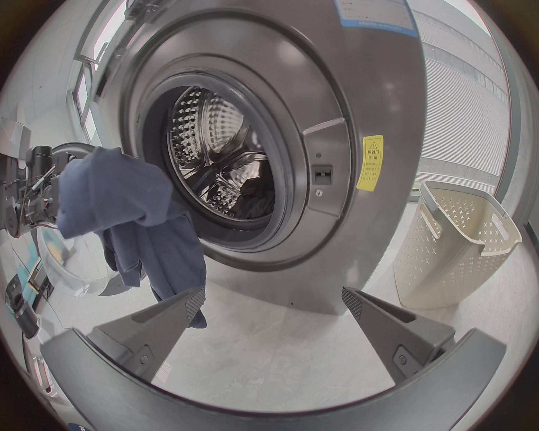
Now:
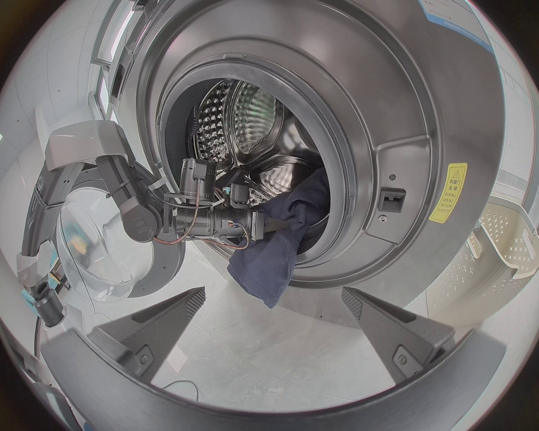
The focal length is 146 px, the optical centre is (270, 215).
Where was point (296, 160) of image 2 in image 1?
[263, 157]
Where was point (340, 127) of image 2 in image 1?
[273, 119]
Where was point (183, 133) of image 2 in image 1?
[158, 132]
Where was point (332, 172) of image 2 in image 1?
[271, 155]
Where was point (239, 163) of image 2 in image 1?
[211, 162]
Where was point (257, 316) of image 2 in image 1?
[232, 310]
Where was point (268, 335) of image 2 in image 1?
[244, 327]
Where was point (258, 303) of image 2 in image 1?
[233, 296]
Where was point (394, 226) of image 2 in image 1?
[331, 199]
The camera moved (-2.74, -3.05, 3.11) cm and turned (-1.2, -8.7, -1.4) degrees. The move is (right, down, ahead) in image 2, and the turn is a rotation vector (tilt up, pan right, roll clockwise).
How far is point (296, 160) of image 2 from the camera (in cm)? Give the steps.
In image 1: (263, 157)
Lens distortion: small
With the camera's turn undone = (263, 157) rotated by (1.2, 8.7, 1.4) degrees = (287, 153)
Shift in x = 287 - 296 = -9 px, too small to triangulate
Depth: about 42.1 cm
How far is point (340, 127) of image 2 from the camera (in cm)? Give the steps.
In image 1: (273, 119)
Lens distortion: too large to triangulate
Depth: about 9.2 cm
